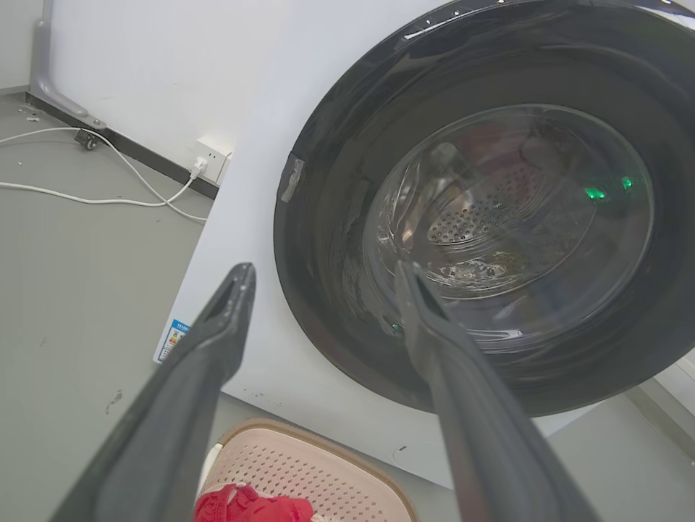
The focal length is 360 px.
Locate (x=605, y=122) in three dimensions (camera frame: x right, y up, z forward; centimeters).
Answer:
(23.8, 12.8, 32.7)

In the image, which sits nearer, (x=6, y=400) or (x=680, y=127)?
(x=680, y=127)

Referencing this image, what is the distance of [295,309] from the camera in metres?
0.454

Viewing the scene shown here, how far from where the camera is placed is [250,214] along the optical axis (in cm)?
42.3

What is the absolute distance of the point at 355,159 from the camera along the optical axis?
36.4cm

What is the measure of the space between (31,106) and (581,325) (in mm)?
1462

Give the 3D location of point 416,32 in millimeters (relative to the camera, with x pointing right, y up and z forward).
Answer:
(58, 193, 293)

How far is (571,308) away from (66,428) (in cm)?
71.2

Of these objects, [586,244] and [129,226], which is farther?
[129,226]

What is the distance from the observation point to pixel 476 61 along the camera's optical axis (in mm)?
304

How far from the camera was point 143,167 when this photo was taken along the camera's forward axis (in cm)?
106.6

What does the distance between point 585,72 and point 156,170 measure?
3.726 ft

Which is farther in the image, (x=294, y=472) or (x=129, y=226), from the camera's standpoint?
(x=129, y=226)

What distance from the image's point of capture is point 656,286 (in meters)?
0.399

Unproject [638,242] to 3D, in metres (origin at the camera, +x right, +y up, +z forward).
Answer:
(0.316, 0.020, 0.390)

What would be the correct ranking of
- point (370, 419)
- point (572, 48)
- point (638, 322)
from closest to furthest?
point (572, 48) → point (638, 322) → point (370, 419)

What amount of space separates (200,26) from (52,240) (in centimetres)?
62.3

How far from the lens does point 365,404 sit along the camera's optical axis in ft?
1.963

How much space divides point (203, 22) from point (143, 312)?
72.1 centimetres

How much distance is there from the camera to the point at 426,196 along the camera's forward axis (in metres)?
0.436

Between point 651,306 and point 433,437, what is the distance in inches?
15.23

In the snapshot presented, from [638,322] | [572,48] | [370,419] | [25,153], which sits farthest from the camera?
[25,153]

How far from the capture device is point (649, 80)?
29.4 cm
